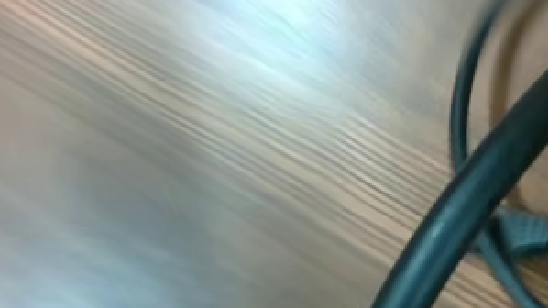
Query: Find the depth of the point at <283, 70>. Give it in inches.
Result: ~9.0 in
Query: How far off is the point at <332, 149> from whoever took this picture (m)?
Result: ~0.217 m
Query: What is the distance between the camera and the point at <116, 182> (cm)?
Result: ~25.7 cm
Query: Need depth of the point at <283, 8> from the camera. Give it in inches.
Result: ~9.1 in
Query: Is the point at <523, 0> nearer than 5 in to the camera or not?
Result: No
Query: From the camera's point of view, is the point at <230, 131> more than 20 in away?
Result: No
